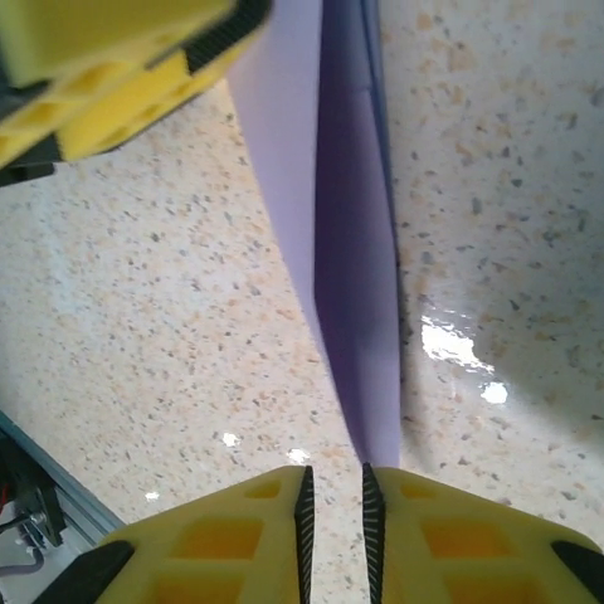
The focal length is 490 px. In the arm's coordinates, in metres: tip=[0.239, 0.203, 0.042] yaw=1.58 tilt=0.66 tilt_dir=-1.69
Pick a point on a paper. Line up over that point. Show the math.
Paper: pixel (306, 87)
Where the gripper would land: (429, 405)
Gap right in the image ≈ -0.033 m
Gap up in the image ≈ 0.071 m
Image right, in the arm's axes = (cos(yaw), sin(yaw)) = (cos(1.58), sin(1.58)) = (-0.009, 1.000)
Image up, in the arm's axes = (-sin(yaw), cos(yaw)) = (-1.000, -0.009)
Move = gap right * image right + gap up * image up = -0.033 * (-0.009, 1.000) + 0.071 * (-1.000, -0.009) = (-0.071, -0.034) m
New position = tip + move = (0.239, 0.203) + (-0.071, -0.034) = (0.168, 0.169) m
Length of the move = sqrt((-0.071)^2 + (-0.034)^2) = 0.079 m
Lined up before moving (within 0.02 m)? 0.079 >= 0.02, so no
